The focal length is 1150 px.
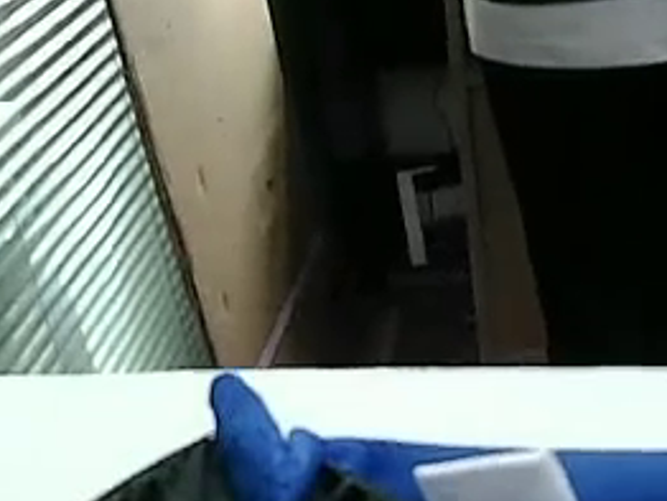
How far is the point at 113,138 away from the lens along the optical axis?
53.10 inches

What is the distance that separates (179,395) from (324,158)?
4.797 ft

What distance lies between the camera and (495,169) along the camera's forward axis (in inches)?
56.95

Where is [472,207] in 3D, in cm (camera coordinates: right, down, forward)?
(17.9, -5.6, 149.0)

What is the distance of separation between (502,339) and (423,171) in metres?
0.776

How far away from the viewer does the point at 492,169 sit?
144.7cm

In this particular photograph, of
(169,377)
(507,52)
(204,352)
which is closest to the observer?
(169,377)

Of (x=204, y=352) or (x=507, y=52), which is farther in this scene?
(x=204, y=352)

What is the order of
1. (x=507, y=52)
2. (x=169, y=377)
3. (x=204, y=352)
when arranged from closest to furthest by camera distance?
1. (x=169, y=377)
2. (x=507, y=52)
3. (x=204, y=352)

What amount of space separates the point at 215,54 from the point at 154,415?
3.547 feet

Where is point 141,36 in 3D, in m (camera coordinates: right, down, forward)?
(-0.241, -0.268, 1.446)

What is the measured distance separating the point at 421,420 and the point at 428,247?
1710 mm

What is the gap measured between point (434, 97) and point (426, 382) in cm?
166.3

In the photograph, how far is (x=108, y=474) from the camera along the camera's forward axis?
0.625m

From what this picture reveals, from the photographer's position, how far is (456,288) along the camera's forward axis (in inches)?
87.67

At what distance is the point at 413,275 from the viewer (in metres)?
2.288

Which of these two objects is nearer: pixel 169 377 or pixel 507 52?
pixel 169 377

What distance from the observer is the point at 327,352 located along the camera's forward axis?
6.397 ft

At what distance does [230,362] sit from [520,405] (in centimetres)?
95.2

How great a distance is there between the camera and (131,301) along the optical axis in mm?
1326

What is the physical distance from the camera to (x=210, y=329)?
1.510 metres

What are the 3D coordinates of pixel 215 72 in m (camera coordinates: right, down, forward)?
(-0.171, -0.257, 1.667)
